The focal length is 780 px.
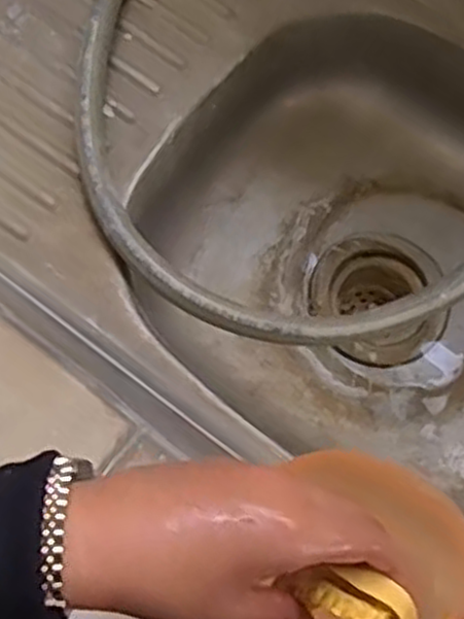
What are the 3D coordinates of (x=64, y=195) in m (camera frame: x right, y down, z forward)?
(-0.109, -0.074, 0.501)

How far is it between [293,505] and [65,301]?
0.723ft

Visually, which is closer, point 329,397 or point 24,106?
point 24,106

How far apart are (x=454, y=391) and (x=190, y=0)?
347mm

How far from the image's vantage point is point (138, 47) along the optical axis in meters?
0.54

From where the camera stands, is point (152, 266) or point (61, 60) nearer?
point (152, 266)

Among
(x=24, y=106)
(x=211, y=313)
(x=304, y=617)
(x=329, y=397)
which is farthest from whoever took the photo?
(x=329, y=397)

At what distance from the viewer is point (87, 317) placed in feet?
1.57

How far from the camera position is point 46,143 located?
51.2 cm

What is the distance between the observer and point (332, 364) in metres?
0.59

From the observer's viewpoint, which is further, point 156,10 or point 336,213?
point 336,213

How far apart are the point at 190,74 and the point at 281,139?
124 millimetres

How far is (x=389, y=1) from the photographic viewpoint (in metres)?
0.56

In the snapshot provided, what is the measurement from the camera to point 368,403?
1.916 feet

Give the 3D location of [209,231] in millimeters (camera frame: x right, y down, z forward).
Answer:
(-18, -62, 614)

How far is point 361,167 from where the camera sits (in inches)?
25.23

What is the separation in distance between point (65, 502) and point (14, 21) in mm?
377

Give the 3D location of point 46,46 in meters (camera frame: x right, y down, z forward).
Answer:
(-0.130, -0.184, 0.535)

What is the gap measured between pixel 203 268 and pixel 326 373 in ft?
0.40

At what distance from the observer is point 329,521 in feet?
1.04

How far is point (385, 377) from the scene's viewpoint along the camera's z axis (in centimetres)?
59.2

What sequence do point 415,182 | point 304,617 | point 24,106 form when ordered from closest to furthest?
point 304,617, point 24,106, point 415,182

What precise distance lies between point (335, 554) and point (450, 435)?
0.946 feet
